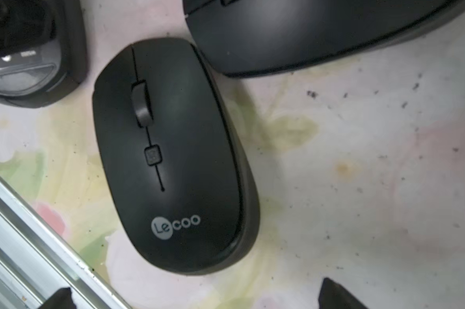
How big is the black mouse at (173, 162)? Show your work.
True size ≈ 9.1 cm
Edge pixels: (132, 45), (212, 271)
Size in the image = √((212 − 132)² + (271 − 45)²) = 240 px
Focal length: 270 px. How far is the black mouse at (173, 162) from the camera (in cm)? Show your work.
Depth = focal length × true size / size in the image = 270 × 9.1 / 240 = 10.2 cm
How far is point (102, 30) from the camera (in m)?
0.124
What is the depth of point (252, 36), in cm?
8.9
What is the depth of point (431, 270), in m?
0.112
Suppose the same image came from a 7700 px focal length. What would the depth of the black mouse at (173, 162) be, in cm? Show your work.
Depth = focal length × true size / size in the image = 7700 × 9.1 / 240 = 292.0 cm
